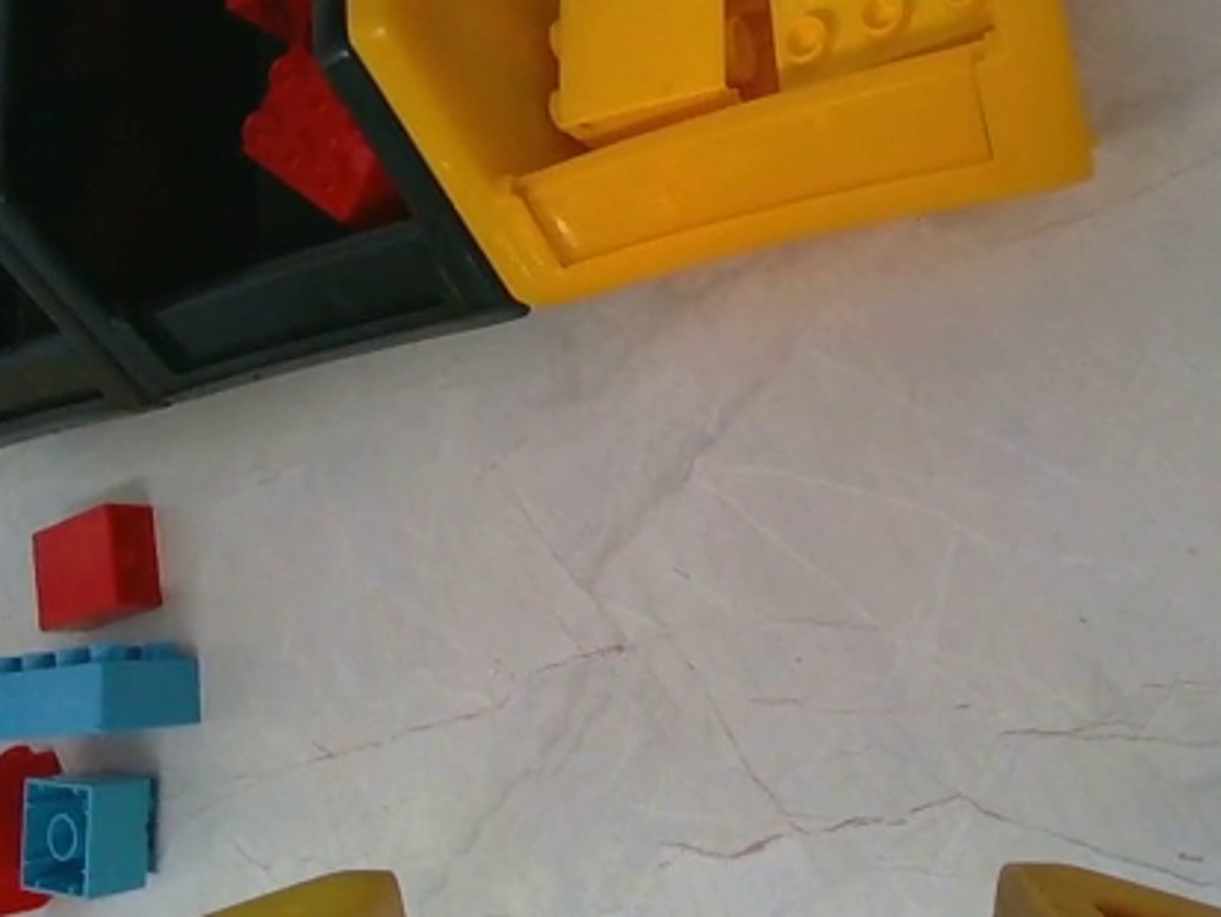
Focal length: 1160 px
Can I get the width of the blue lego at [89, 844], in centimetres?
3.9
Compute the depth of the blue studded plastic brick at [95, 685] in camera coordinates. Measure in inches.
12.3
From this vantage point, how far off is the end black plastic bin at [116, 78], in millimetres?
301
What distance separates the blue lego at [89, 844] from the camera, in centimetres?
32.1
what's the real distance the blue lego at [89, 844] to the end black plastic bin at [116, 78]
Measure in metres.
0.208
